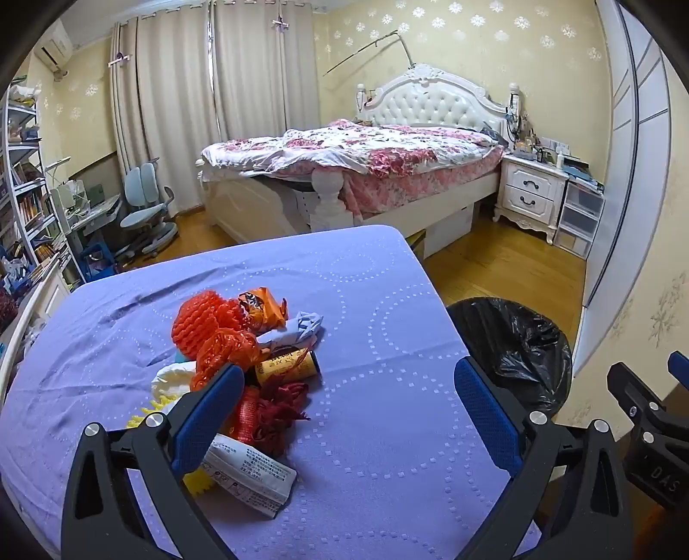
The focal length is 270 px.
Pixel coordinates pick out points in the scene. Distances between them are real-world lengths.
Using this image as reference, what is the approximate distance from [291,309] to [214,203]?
6.781 feet

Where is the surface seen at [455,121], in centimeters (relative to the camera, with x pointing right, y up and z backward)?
(103.1, 158.1, -196.6)

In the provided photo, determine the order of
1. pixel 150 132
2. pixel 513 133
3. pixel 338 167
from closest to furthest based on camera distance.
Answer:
pixel 338 167 < pixel 513 133 < pixel 150 132

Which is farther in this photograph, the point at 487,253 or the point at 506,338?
the point at 487,253

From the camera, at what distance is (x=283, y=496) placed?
5.12 inches

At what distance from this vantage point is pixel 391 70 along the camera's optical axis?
7.189ft

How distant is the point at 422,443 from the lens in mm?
161

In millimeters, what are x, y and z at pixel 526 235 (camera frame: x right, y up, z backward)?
(1398, 418, -1677)

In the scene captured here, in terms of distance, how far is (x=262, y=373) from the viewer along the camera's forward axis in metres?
0.199

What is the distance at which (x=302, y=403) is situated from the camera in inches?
7.73

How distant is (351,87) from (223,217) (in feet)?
7.898

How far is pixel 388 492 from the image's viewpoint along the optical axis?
5.36 inches

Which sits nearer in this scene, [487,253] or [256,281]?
[256,281]

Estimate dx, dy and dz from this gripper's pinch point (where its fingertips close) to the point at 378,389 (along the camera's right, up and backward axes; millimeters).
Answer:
(26, -46, -72)

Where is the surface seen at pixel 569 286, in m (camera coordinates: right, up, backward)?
(1.364, 0.022, -1.188)

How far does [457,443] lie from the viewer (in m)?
0.155

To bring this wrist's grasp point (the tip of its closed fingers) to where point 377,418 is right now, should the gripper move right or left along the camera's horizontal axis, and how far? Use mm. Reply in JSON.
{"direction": "right", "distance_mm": 24}

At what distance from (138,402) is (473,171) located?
1.730 m

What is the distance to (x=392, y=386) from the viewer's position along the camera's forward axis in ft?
0.666

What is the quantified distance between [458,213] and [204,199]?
2.127 metres

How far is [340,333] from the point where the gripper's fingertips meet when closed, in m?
0.126

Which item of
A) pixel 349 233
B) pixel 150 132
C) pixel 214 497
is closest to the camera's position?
pixel 214 497

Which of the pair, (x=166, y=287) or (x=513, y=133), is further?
(x=513, y=133)

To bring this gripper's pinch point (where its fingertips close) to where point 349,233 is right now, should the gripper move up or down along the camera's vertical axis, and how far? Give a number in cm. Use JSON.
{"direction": "up", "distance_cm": 12.4}

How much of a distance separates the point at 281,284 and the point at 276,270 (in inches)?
1.43

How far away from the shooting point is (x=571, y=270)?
4.276 ft

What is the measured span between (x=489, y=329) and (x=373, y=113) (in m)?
3.043
